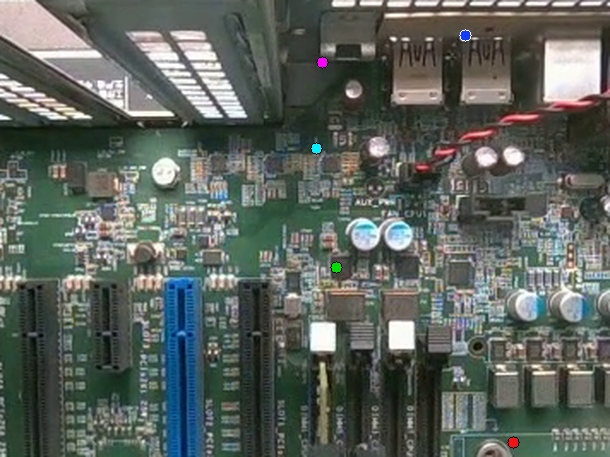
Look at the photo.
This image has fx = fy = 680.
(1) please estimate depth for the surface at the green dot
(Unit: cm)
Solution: 19.2 cm.
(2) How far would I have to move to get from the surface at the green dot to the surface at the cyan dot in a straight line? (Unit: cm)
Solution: 3.4 cm.
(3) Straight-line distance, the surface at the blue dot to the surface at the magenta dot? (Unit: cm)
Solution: 3.6 cm.
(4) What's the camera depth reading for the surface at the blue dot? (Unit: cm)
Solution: 16.9 cm.
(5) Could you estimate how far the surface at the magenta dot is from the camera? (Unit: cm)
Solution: 17.6 cm.
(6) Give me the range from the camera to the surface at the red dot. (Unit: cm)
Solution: 19.3 cm.
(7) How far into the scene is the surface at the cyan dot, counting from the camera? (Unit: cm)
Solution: 19.2 cm.
